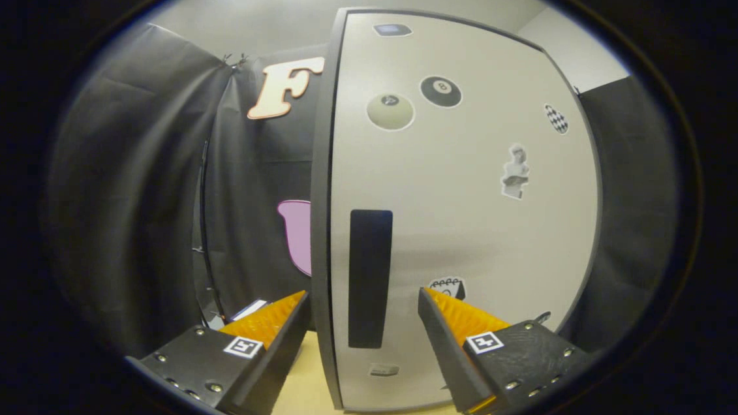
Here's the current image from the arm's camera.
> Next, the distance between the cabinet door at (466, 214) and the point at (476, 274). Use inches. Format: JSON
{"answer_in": 2.7}
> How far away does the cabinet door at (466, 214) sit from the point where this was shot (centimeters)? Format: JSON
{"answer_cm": 17.4}
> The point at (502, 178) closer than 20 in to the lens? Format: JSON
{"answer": true}
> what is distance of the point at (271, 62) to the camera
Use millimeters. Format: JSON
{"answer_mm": 621}
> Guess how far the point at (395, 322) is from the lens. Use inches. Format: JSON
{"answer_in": 7.1}
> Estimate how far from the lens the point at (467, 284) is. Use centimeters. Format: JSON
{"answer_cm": 17.7}
